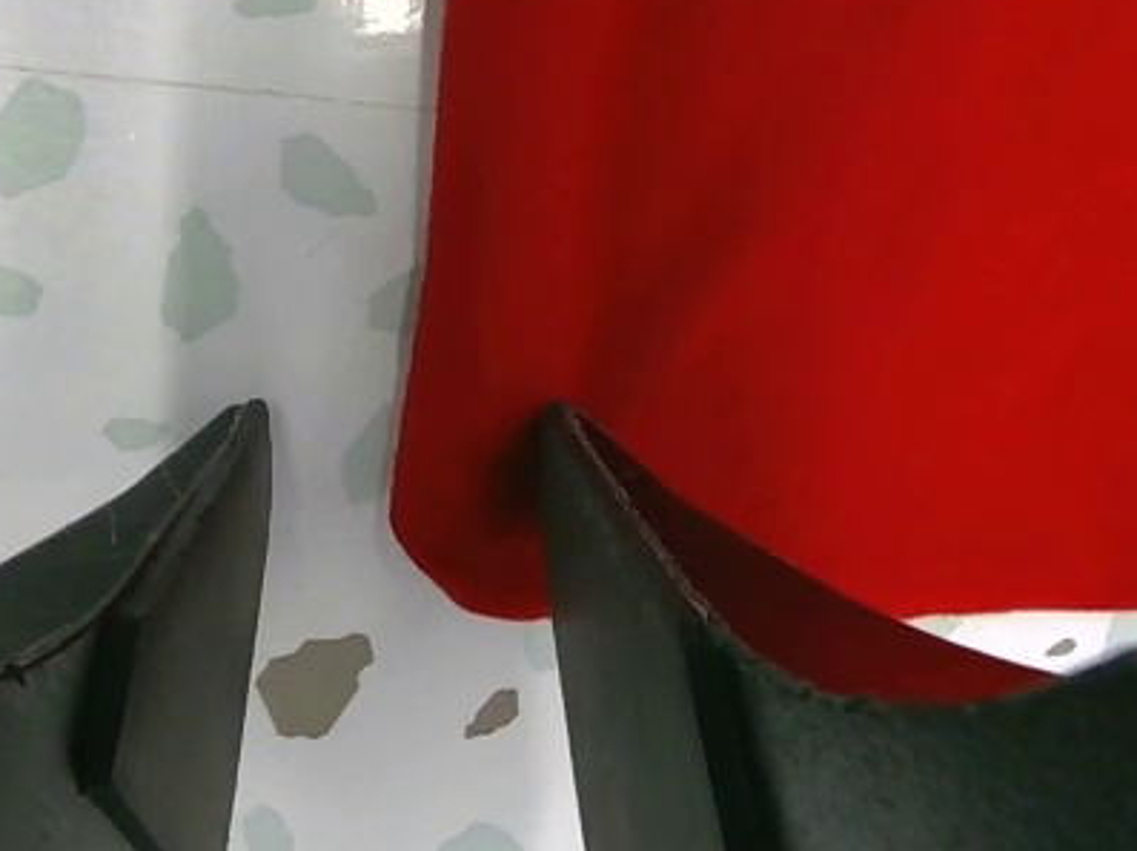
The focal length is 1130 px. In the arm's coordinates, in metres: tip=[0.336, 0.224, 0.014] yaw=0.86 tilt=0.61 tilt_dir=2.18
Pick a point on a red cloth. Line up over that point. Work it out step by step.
Red cloth: pixel (874, 73)
Spot straight below the gripper: (395, 424)
Gap right in the image ~ 0.062 m
Gap up in the image ~ 0.046 m
Image right, in the arm's axes = (cos(yaw), sin(yaw)) = (cos(0.86), sin(0.86)) = (0.652, 0.758)
Image up, in the arm's axes = (-sin(yaw), cos(yaw)) = (-0.758, 0.652)
Move = gap right * image right + gap up * image up = 0.062 * (0.652, 0.758) + 0.046 * (-0.758, 0.652) = (0.006, 0.077) m
New position = tip + move = (0.336, 0.224) + (0.006, 0.077) = (0.342, 0.301) m
Distance to move = sqrt(0.006**2 + 0.077**2) = 0.077 m
Lined up before moving (within 0.02 m)? 0.077 >= 0.02, so no
